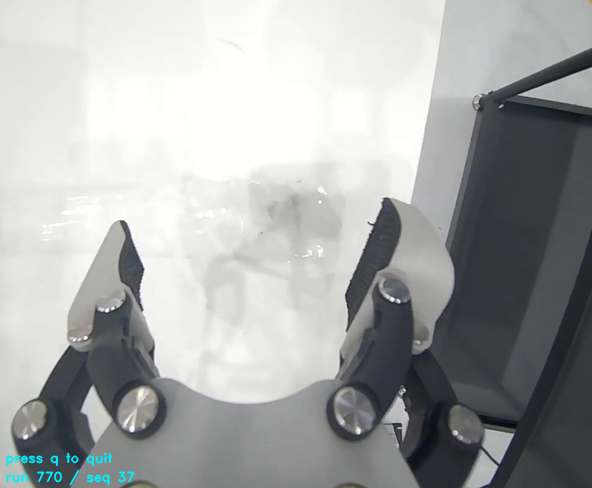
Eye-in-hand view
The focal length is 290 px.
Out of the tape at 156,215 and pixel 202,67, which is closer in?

Pixel 202,67.

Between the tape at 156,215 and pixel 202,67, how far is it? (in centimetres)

8.7 cm.

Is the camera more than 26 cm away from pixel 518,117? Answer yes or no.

Yes.

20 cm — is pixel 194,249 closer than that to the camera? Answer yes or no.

Yes.

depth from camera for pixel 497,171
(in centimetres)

62.9 cm.

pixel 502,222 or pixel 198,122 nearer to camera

Pixel 198,122.

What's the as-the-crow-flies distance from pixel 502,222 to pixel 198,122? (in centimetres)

72.1 cm.

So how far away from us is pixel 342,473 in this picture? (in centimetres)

5.3 cm.

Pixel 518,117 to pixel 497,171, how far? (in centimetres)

11.7 cm.

